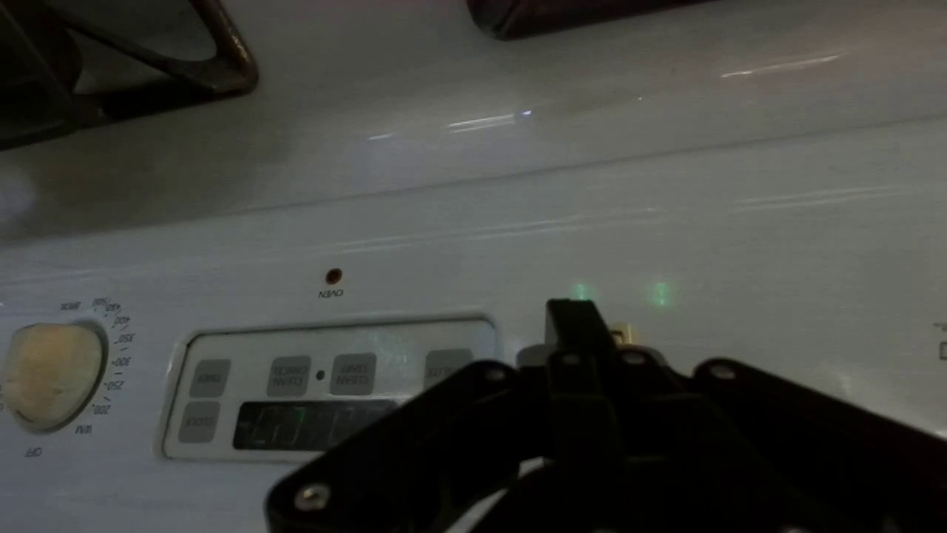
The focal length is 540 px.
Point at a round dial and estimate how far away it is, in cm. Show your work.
Position in the image: (54, 357)
Endpoints: (34, 430), (65, 324)
Apparent span = sqrt((65 - 34)^2 + (430 - 324)^2) = 110 px
Actual span: about 4.7 cm
Depth = focal length * actual span / apparent span = 540 * 4.7 / 110 = 23.1 cm
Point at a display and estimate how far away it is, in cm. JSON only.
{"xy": [294, 426], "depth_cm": 21.1}
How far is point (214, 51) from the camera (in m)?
0.34
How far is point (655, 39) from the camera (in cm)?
28.5
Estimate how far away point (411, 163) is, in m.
0.33
